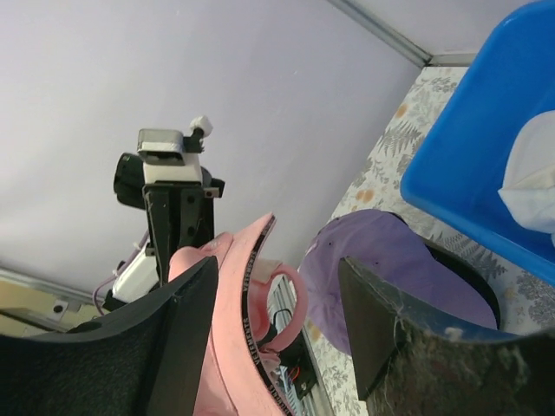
Find the real distance, not the image one, between the spot at pixel <171, 248> and the spot at pixel <49, 95>. Use centimetres.
68.1 cm

Looking at this photo, what's the depth of the spot at pixel <402, 258> (centimetres)?
40.0 cm

Is the separation between the spot at pixel <49, 95> and the camera under 200 cm? True or false?
true

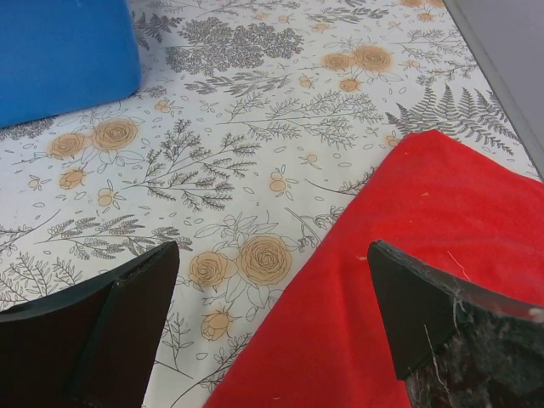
Find the real distance, not the image one, between the spot at pixel <514, 59> and the spot at pixel <260, 184>. Use centimetres.
33.7 cm

Looking at this photo, what's the depth of the spot at pixel <522, 45> (centimetres)?
37.2 cm

Is the separation between the spot at pixel <193, 355> and the camera under 11 cm? True or false?
false

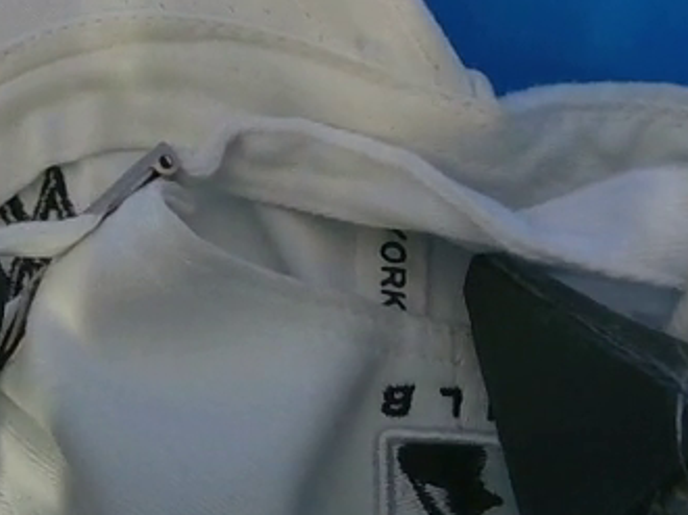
Find the real distance, not the image one, between the spot at pixel <570, 186> and the spot at pixel <247, 345>. Use centimetres.
5.7 cm

Looking at this photo, what's the depth of the spot at pixel <307, 151> (centimetres)?
12.8 cm

Is the separation between the spot at pixel <570, 186> and the camera under 9 cm? True or false?
false

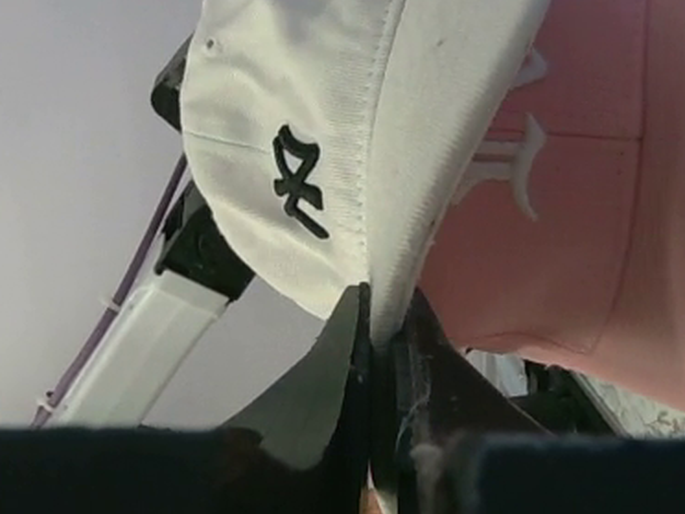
Find the real distance, not the image one, between the spot at pixel <104, 258> and the spot at pixel <512, 378>. Use centimetres.
47.9 cm

Looking at this photo, what's the depth of the spot at pixel <122, 317> (centimetres)?
49.5 cm

Is the separation between the spot at pixel <389, 163> and the camera under 32 cm? True or false?
true

